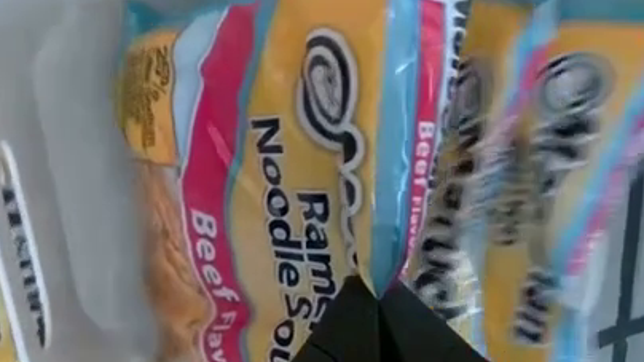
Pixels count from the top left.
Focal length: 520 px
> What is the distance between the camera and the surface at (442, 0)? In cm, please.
9.8 cm.
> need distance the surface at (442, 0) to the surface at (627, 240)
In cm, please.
170.7 cm.
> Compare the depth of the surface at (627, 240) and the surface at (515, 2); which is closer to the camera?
The surface at (515, 2).
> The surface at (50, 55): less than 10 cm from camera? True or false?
False.
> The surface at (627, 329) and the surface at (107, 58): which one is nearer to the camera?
The surface at (107, 58).
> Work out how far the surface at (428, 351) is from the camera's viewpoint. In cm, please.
7.1 cm.
